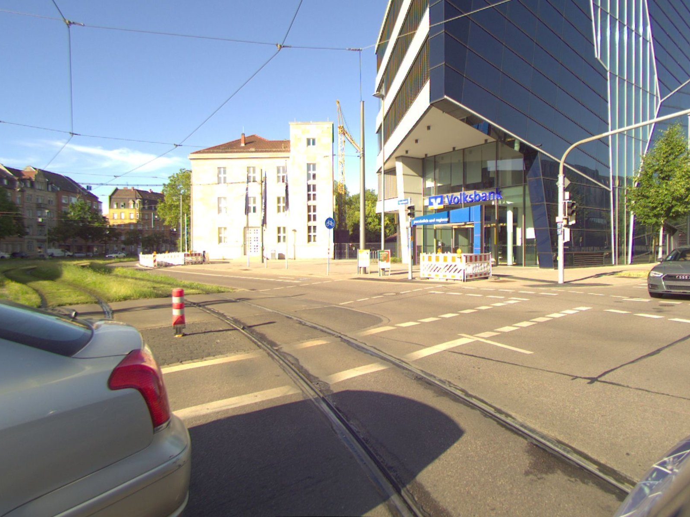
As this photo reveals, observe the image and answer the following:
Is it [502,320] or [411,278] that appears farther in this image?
[411,278]

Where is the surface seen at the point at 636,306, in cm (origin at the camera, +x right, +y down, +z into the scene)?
(622, 100, 953)

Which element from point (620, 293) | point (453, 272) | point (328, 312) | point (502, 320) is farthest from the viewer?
point (453, 272)

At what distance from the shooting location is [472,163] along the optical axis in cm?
3134

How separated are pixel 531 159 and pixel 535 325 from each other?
19079 mm

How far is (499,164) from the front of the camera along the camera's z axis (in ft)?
96.5

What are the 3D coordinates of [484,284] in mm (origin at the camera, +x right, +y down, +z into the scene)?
(4816, 873, 15151)

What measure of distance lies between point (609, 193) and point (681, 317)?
23.7m

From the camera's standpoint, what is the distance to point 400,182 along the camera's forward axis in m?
33.9

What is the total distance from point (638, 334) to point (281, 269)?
1989 cm

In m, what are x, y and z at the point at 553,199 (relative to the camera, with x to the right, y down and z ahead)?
(11.62, -3.19, 24.57)

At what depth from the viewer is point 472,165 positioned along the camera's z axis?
31.3m

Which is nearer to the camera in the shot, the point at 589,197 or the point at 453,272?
the point at 453,272

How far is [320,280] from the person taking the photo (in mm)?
18636

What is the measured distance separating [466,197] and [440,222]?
9.36ft

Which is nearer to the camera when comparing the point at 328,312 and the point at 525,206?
the point at 328,312

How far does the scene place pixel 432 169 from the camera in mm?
34495

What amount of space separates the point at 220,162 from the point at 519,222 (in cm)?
3501

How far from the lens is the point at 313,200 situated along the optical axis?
163ft

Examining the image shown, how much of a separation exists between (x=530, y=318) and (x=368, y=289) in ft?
22.0

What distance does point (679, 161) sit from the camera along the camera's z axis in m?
21.8

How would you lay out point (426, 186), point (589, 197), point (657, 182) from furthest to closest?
point (426, 186)
point (589, 197)
point (657, 182)

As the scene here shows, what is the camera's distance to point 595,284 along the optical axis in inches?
599
